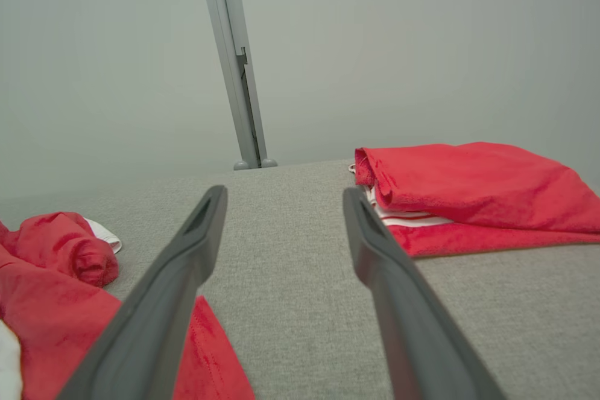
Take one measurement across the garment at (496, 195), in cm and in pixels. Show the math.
Real size ≈ 19.7 cm
Edges: (377, 202), (592, 191)
Size in the image = sqrt((592 - 377)^2 + (202 - 191)^2) = 215 px
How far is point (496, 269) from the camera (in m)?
0.218
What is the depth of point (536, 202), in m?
0.252
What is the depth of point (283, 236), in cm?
27.6
